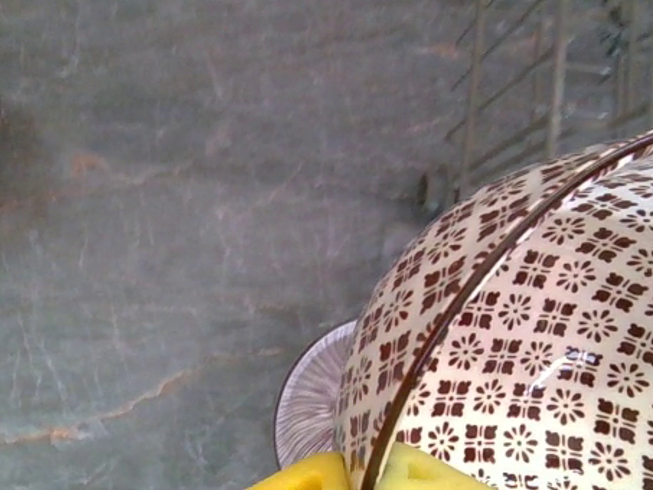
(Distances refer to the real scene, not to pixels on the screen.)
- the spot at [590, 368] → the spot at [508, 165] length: 251 mm
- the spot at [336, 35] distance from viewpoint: 371 mm
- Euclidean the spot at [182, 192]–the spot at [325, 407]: 150 mm
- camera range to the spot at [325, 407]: 289 mm
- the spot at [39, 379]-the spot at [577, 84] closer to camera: the spot at [39, 379]
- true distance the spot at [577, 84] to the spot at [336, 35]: 176 mm
